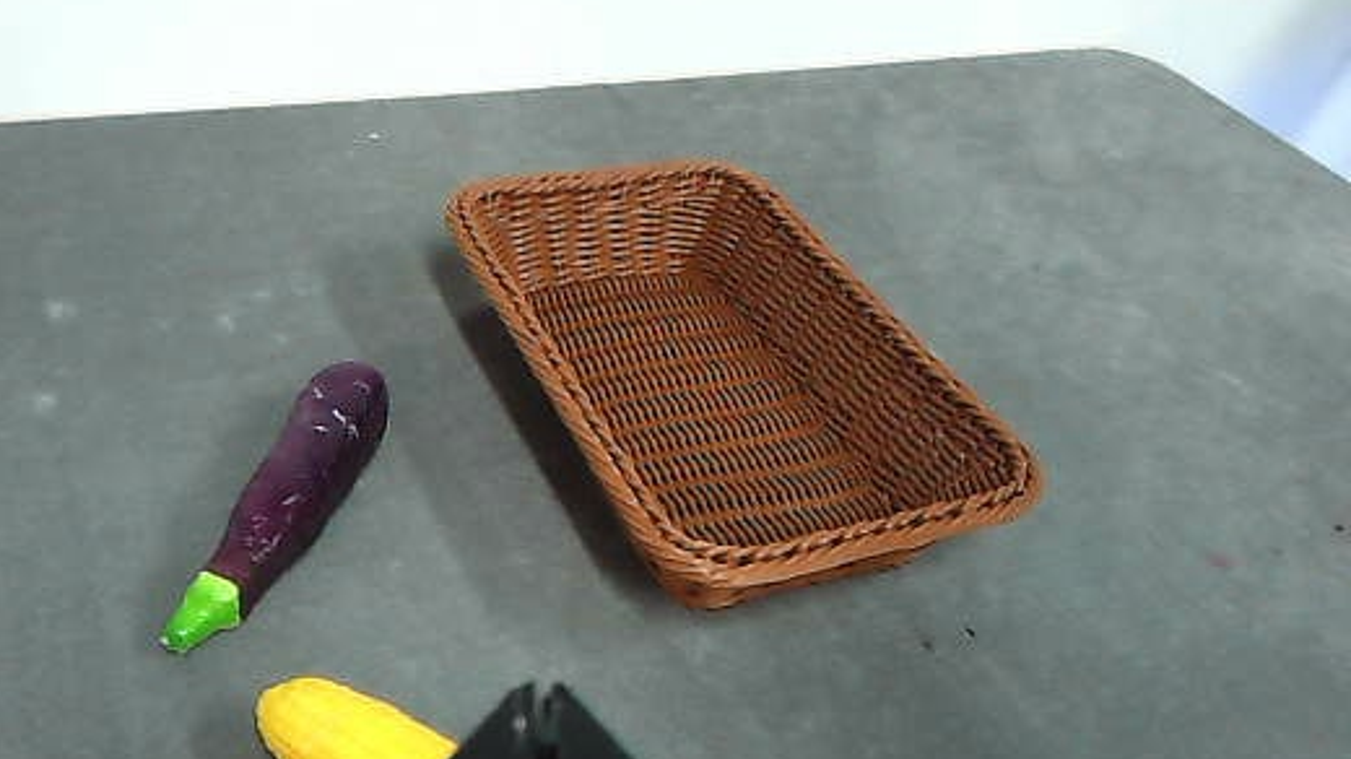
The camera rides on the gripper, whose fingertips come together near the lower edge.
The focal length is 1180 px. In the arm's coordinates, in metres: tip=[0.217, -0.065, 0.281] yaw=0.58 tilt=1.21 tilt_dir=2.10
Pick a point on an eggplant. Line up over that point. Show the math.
Eggplant: at (281, 500)
Spot straight below the gripper: below the picture
Offset right in the picture ≈ -0.078 m
Offset up in the picture ≈ 0.278 m
Picture right, in the arm's axes = (cos(yaw), sin(yaw)) = (cos(0.58), sin(0.58)) = (0.836, 0.548)
Picture up, in the arm's axes = (-sin(yaw), cos(yaw)) = (-0.548, 0.836)
Move = offset right × picture right + offset up × picture up = -0.078 × (0.836, 0.548) + 0.278 × (-0.548, 0.836) = (-0.218, 0.190) m
New position = tip + move = (0.217, -0.065) + (-0.218, 0.190) = (-0.001, 0.125) m
Length of the move = √((-0.218)² + 0.190²) = 0.289 m
Lined up before the move (within 0.02 m)? 0.289 ≥ 0.02, so no
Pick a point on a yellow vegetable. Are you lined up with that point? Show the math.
Yellow vegetable: at (365, 755)
Spot straight below the gripper: below the picture
Offset right in the picture ≈ -0.031 m
Offset up in the picture ≈ 0.159 m
Picture right, in the arm's axes = (cos(yaw), sin(yaw)) = (cos(0.58), sin(0.58)) = (0.836, 0.548)
Picture up, in the arm's axes = (-sin(yaw), cos(yaw)) = (-0.548, 0.836)
Move = offset right × picture right + offset up × picture up = -0.031 × (0.836, 0.548) + 0.159 × (-0.548, 0.836) = (-0.113, 0.116) m
New position = tip + move = (0.217, -0.065) + (-0.113, 0.116) = (0.104, 0.051) m
Length of the move = √((-0.113)² + 0.116²) = 0.162 m
Lined up (within 0.02 m)? 0.162 ≥ 0.02, so no
